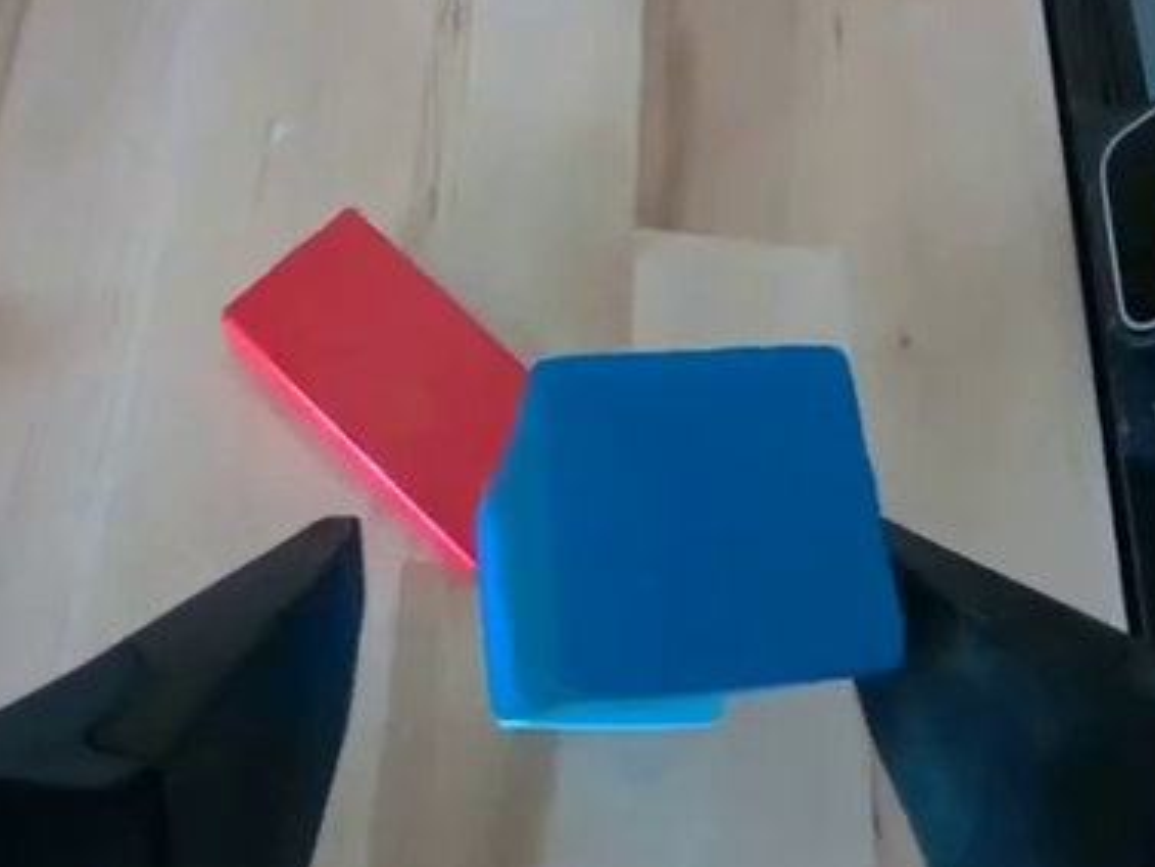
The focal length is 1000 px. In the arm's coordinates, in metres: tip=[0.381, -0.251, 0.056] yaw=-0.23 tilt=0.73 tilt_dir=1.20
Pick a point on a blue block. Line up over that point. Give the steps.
Blue block: pixel (687, 580)
Going straight down, the gripper lands at: (612, 567)
Error right in the image ≈ 0.000 m
Error up in the image ≈ -0.006 m
Image right, in the arm's axes = (cos(yaw), sin(yaw)) = (cos(-0.23), sin(-0.23)) = (0.974, -0.228)
Image up, in the arm's axes = (-sin(yaw), cos(yaw)) = (0.228, 0.974)
Move = error right * image right + error up * image up = 0.000 * (0.974, -0.228) + (-0.006) * (0.228, 0.974) = (-0.001, -0.006) m
New position = tip + move = (0.381, -0.251) + (-0.001, -0.006) = (0.380, -0.257) m
Distance to move = sqrt((-0.001)^2 + (-0.006)^2) = 0.006 m
Lined up to begin with (within 0.02 m)? 0.006 < 0.02, so yes
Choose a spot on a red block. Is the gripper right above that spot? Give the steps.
Red block: pixel (347, 326)
Going straight down, the gripper lands at: (612, 567)
Error right in the image ≈ -0.034 m
Error up in the image ≈ 0.050 m
Image right, in the arm's axes = (cos(yaw), sin(yaw)) = (cos(-0.23), sin(-0.23)) = (0.974, -0.228)
Image up, in the arm's axes = (-sin(yaw), cos(yaw)) = (0.228, 0.974)
Move = error right * image right + error up * image up = -0.034 * (0.974, -0.228) + 0.050 * (0.228, 0.974) = (-0.022, 0.056) m
New position = tip + move = (0.381, -0.251) + (-0.022, 0.056) = (0.359, -0.195) m
Distance to move = sqrt((-0.022)^2 + 0.056^2) = 0.060 m
Lined up (within 0.02 m)? 0.060 >= 0.02, so no
